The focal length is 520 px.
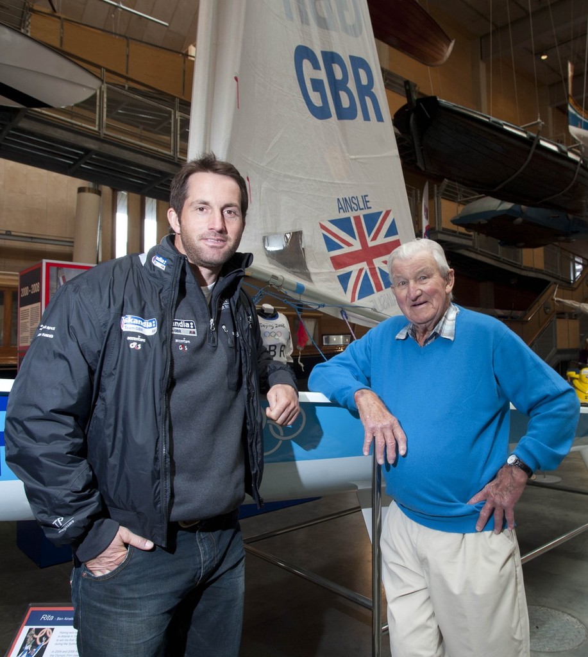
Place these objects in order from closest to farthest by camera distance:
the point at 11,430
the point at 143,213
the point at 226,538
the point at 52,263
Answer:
the point at 11,430
the point at 226,538
the point at 52,263
the point at 143,213

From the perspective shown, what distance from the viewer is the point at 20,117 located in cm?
532

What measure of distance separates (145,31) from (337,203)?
29.6ft

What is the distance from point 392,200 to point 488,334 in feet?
7.16

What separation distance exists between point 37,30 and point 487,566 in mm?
9040

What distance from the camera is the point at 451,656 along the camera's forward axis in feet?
3.87

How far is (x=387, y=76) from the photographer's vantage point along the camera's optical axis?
394 inches

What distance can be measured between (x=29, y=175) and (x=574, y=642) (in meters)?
9.16

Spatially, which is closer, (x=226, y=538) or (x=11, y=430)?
(x=11, y=430)

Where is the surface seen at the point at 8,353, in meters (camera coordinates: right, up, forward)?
(-3.43, -0.30, 6.21)

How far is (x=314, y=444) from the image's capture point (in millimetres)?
1612

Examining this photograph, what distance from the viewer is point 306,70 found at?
9.30ft

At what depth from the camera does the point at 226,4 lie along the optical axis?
94.4 inches

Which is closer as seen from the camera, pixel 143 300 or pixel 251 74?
pixel 143 300

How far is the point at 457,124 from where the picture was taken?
5863mm

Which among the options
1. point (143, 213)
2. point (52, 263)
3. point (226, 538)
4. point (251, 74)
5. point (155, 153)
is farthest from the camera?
point (143, 213)

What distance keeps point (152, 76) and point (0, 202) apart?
339cm

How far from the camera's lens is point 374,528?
4.95 feet

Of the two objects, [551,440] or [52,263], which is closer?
[551,440]

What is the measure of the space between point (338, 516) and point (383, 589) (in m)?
0.58

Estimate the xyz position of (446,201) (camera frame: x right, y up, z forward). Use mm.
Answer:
(3660, 3037, 12391)

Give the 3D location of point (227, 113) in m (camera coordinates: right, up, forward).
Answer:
(-0.29, 0.95, 2.29)

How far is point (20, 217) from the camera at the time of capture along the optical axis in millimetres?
8320
